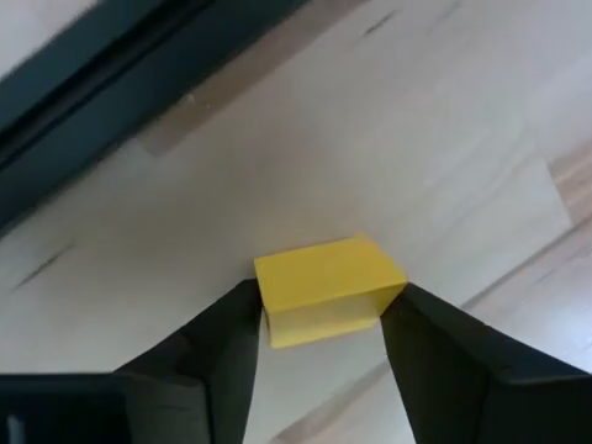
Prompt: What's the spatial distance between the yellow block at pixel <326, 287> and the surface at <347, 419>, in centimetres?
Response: They're about 5.3 cm apart.

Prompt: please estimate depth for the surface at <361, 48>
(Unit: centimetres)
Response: Depth: 8.9 cm.

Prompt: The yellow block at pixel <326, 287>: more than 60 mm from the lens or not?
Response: yes

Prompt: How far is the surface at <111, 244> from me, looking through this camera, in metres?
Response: Depth: 0.092 m.

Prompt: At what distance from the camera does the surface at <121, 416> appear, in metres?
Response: Its depth is about 0.036 m.

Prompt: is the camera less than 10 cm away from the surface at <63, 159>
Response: yes

